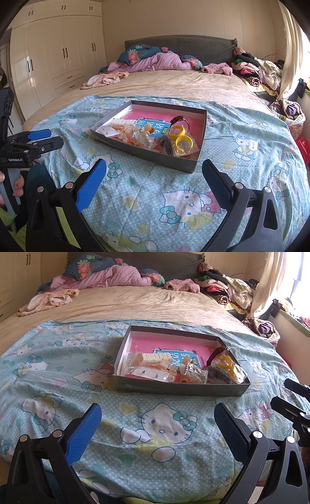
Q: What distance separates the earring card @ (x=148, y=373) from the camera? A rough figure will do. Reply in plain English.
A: Relative to the camera, the earring card @ (x=148, y=373) sits at a depth of 255 millimetres.
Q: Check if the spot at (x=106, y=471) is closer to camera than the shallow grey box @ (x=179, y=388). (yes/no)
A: yes
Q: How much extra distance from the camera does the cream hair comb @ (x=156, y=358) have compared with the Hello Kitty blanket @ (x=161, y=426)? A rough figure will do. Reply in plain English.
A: In this image, the cream hair comb @ (x=156, y=358) is behind the Hello Kitty blanket @ (x=161, y=426) by roughly 58 millimetres.
